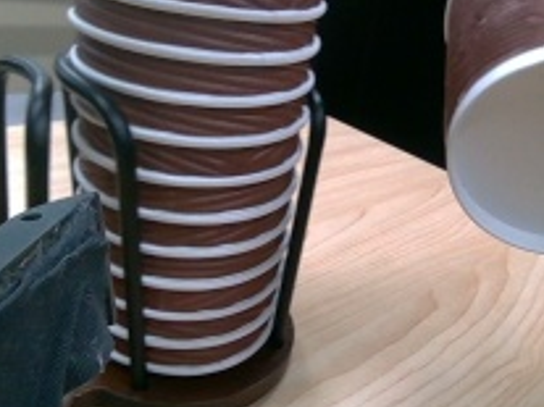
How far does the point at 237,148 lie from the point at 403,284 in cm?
19.6

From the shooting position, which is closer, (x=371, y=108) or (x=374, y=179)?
(x=374, y=179)

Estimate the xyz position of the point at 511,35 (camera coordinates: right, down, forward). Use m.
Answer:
(0.063, -0.044, 0.143)

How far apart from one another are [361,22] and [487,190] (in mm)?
1464

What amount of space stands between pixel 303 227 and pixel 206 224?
54mm

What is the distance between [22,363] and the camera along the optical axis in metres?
0.069

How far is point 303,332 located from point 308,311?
0.020m

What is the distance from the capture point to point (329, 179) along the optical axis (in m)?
0.489

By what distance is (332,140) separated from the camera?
1.926 feet

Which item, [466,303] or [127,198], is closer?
[127,198]

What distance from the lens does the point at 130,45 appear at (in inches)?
6.95

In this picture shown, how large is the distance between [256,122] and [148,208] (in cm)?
4.7

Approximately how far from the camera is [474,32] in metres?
0.160

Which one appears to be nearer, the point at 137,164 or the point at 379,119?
the point at 137,164

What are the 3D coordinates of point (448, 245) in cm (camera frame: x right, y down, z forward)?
(13.0, 3.1, 40.8)

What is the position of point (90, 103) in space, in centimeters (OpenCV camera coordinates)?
(-5.5, -3.1, 18.4)

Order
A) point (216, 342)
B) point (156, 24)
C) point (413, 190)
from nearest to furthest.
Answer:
point (156, 24), point (216, 342), point (413, 190)

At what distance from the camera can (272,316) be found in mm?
260

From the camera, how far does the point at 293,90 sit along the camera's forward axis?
202 mm

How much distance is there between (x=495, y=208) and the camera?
0.156 m

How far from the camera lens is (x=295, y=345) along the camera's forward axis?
0.287 meters

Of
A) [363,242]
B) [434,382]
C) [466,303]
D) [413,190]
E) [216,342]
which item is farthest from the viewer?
[413,190]

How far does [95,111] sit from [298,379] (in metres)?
0.153
